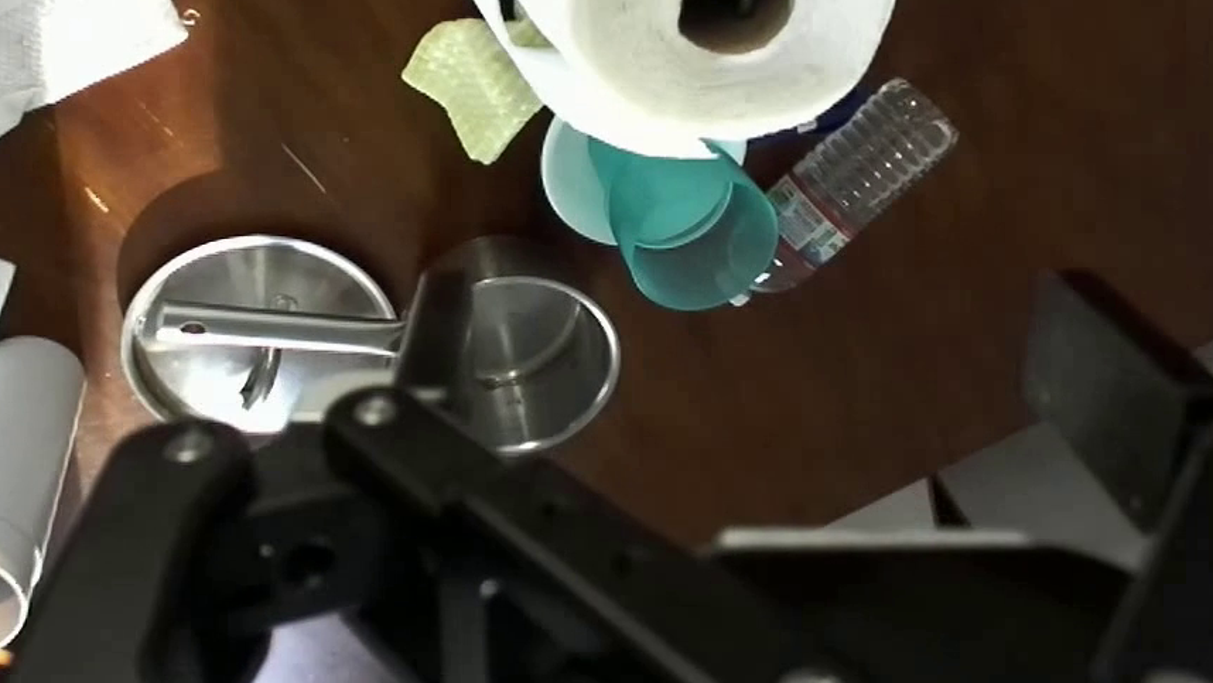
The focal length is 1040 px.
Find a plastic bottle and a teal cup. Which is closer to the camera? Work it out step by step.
Plastic bottle: pixel (850, 181), depth ~ 71.3 cm
Teal cup: pixel (693, 243), depth ~ 61.7 cm
Compare the depths: 61.7 < 71.3
Closer to the camera: teal cup
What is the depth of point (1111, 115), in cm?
78.7
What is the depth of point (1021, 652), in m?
0.08
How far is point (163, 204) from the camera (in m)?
0.67
